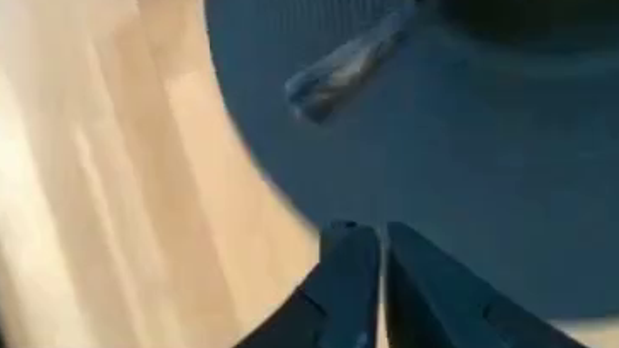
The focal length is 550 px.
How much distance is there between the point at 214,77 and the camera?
1.171ft

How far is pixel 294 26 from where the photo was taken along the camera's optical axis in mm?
327

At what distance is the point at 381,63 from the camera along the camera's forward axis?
0.313m

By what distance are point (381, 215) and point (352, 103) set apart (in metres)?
0.069

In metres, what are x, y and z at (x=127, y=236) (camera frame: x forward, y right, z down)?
(0.405, -0.133, 0.045)

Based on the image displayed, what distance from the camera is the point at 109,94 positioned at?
1.278ft

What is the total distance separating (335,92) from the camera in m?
0.325

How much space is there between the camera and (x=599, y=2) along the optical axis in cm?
26.8

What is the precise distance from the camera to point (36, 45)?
0.405 meters

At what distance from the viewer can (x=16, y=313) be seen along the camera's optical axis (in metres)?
0.460

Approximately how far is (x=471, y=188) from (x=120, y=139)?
24.3 centimetres

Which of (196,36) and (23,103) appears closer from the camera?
(196,36)

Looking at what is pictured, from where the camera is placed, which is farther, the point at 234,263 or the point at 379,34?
the point at 234,263

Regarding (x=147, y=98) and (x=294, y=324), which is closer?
(x=294, y=324)

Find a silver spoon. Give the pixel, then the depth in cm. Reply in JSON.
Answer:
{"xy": [350, 69], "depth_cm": 31.9}

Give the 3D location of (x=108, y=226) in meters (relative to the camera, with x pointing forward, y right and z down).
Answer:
(0.410, -0.149, 0.038)

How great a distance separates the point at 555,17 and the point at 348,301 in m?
0.252

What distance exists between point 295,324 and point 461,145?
258mm
